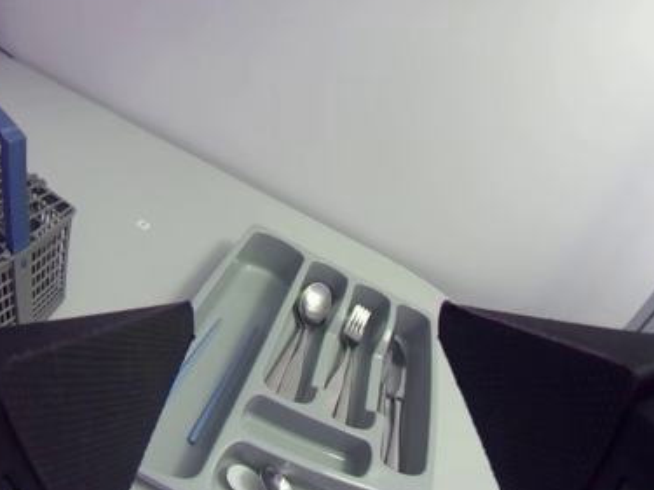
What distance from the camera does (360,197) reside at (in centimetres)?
73.2

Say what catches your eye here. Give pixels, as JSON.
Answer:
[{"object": "organizer", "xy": [236, 265]}]

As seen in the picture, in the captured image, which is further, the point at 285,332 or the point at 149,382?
the point at 285,332

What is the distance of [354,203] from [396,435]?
1.451 ft

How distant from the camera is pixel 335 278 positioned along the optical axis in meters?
0.532

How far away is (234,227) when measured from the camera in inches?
23.77

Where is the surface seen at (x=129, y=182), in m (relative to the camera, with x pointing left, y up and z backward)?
(0.310, 0.094, -0.564)

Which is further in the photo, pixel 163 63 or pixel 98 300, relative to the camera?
pixel 163 63

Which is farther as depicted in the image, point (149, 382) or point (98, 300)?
point (98, 300)

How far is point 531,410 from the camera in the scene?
0.065 m

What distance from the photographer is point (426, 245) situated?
755mm

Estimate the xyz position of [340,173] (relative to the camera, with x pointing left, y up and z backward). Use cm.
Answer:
(-2.6, 13.0, -71.6)

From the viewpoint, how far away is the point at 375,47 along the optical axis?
1.976ft

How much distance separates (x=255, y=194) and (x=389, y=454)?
19.90 inches

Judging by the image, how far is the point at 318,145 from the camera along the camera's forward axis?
69.8cm

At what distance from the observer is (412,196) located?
71.4 cm

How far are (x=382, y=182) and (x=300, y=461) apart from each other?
20.56 inches

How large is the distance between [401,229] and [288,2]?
46.5 cm
